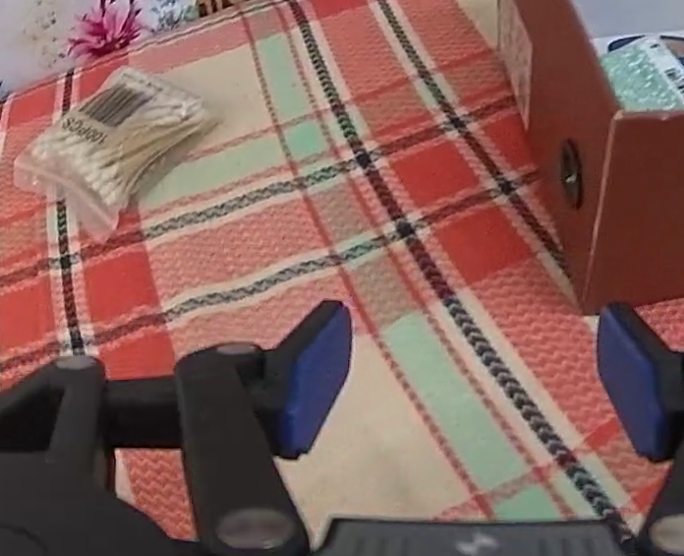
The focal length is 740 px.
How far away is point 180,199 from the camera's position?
0.346 meters

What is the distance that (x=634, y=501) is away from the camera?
0.222m

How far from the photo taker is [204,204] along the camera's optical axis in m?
0.341

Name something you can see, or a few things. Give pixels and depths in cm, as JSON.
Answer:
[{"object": "cotton swab packet", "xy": [122, 140], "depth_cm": 33.9}]

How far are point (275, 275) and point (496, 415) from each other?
0.365 feet

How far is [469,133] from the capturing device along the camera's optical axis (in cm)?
34.6

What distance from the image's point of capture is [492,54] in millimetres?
375

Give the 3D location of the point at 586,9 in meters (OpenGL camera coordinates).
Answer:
(0.128, 0.142, -0.355)

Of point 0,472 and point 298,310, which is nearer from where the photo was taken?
point 0,472

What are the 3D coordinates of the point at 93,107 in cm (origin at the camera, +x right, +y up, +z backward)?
(-12.9, 8.2, -35.4)

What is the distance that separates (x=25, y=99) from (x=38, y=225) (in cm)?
12.0

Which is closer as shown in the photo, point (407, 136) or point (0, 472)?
point (0, 472)

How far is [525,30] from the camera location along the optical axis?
0.982 ft

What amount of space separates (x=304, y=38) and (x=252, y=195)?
12.1cm

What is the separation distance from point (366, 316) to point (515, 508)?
98 millimetres

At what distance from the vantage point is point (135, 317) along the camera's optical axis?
0.304m

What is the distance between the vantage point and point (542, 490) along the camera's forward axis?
0.762ft

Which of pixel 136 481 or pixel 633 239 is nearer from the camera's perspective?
pixel 633 239
